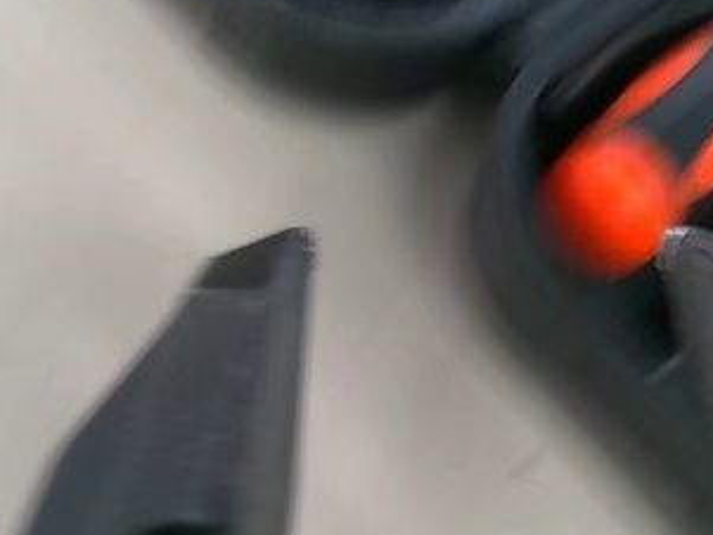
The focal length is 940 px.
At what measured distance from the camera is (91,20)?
15.8 centimetres

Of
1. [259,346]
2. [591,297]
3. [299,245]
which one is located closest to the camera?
[259,346]

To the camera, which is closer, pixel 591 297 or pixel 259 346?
pixel 259 346

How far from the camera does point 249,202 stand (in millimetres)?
148

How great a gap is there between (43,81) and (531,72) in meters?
0.078

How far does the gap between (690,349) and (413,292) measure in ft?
0.156

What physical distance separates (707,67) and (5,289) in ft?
0.378

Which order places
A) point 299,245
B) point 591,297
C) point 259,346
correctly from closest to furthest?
point 259,346
point 299,245
point 591,297

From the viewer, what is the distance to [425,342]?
0.144 metres

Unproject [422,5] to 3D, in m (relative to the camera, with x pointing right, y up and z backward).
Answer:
(0.011, 0.042, -0.149)

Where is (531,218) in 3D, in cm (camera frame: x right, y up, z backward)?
(2.6, 0.7, -13.6)

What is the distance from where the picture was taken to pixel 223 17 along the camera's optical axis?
0.152 meters

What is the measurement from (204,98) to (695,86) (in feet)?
0.265

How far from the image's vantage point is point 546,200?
0.139 meters

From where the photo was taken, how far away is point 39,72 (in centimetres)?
15.2

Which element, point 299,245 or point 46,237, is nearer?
point 299,245

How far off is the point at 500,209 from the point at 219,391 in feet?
0.240

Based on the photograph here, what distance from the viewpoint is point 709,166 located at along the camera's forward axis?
0.470 feet

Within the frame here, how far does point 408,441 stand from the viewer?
137 mm

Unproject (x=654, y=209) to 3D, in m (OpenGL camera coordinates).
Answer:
(0.044, 0.009, -0.136)

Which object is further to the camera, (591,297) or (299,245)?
(591,297)

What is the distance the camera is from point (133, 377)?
0.075 m

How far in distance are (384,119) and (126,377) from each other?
0.094m
